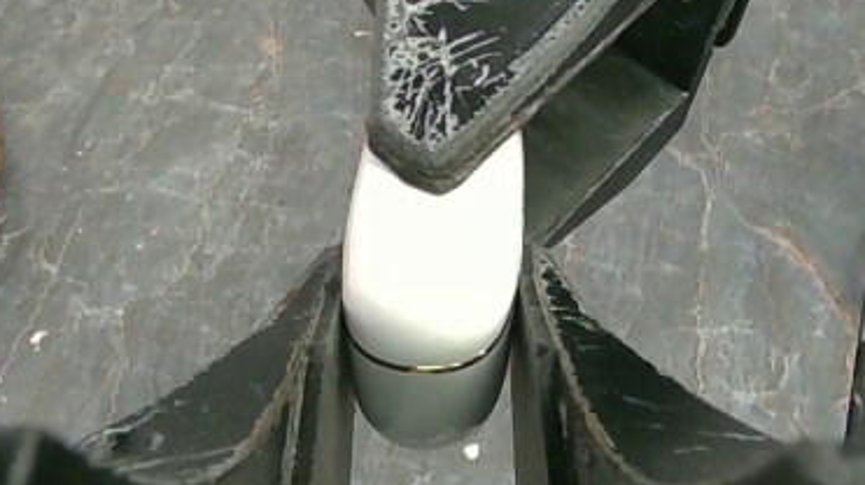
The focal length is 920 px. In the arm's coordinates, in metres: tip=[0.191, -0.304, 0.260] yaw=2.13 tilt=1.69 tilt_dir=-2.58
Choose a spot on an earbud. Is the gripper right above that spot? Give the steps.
Earbud: pixel (432, 262)
Going straight down, the gripper lands at: (439, 269)
Error right in the image ≈ -0.001 m
Error up in the image ≈ -0.025 m
Image right, in the arm's axes = (cos(yaw), sin(yaw)) = (cos(2.13), sin(2.13)) = (-0.531, 0.848)
Image up, in the arm's axes = (-sin(yaw), cos(yaw)) = (-0.848, -0.531)
Move = error right · image right + error up · image up = -0.001 · (-0.531, 0.848) + (-0.025) · (-0.848, -0.531) = (0.022, 0.012) m
Target = tip + move = (0.191, -0.304) + (0.022, 0.012) = (0.213, -0.292) m
Length of the move = √(0.022² + 0.012²) = 0.025 m
Lined up (within 0.02 m)? 0.025 ≥ 0.02, so no
